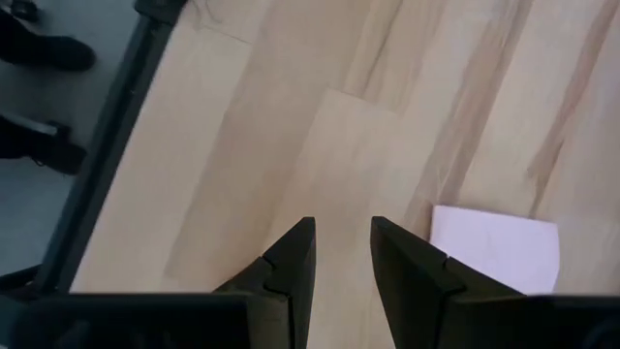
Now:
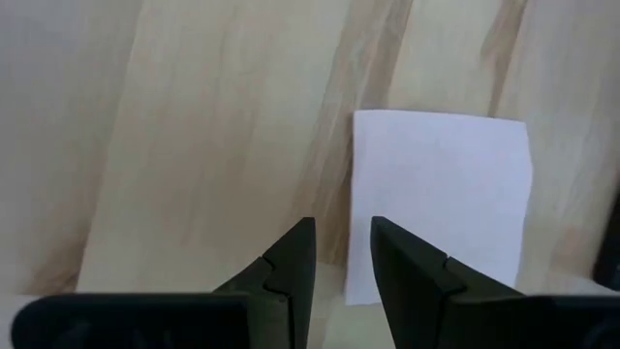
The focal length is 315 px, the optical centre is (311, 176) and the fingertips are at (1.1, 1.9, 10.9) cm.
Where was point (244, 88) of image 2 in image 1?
[364, 180]
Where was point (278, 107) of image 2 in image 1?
[384, 196]
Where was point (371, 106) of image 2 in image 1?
[446, 201]
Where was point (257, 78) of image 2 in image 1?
[373, 176]
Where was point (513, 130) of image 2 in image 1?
[546, 230]
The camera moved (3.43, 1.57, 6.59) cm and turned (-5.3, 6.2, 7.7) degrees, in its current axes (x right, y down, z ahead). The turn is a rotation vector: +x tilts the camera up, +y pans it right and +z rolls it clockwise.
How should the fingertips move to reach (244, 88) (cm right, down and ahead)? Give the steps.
Same point in image 1: (364, 180)
Lens distortion: small
Corrected for the turn = (364, 180) rotated by (5.3, -6.2, -7.7) degrees = (328, 146)
Shift in x = 328 - 244 = 84 px
Pixels from centre = 328 - 311 = 17 px
Depth = (focal length * move right - pixels from centre * move ahead) / shift = (315 * 3.43 - 17 * 6.59) / 84 = (1080.45 - 112.03) / 84 = 968.42 / 84 = 11.5 cm
Right of the camera = (x - centre x) * depth / focal length = (244 - 311) * 11.5 / 315 = -2.4 cm
Down from the camera = (y - centre y) * depth / focal length = (88 - 176) * 11.5 / 315 = -3.2 cm
From the fingertips = (right, down, depth) - fingertips = (-2.4, -3.2, 11.5) - (1.1, 1.9, 10.9) = (-3.5, -5.1, 0.6) cm
Would closing now pinch that exact spot? no
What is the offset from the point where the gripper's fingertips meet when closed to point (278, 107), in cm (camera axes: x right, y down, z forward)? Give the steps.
Same point in image 1: (384, 196)
Lens distortion: small
Corrected for the turn = (384, 196) rotated by (5.3, -6.2, -7.7) degrees = (349, 159)
Shift in x = 349 - 278 = 71 px
Pixels from centre = 349 - 311 = 38 px
Depth = (focal length * move right - pixels from centre * move ahead) / shift = (315 * 3.43 - 38 * 6.59) / 71 = (1080.45 - 250.42) / 71 = 830.03 / 71 = 11.7 cm
Right of the camera = (x - centre x) * depth / focal length = (278 - 311) * 11.7 / 315 = -1.2 cm
Down from the camera = (y - centre y) * depth / focal length = (107 - 176) * 11.7 / 315 = -2.6 cm
From the fingertips = (right, down, depth) - fingertips = (-1.2, -2.6, 11.7) - (1.1, 1.9, 10.9) = (-2.3, -4.5, 0.8) cm
Would closing now pinch that exact spot? no
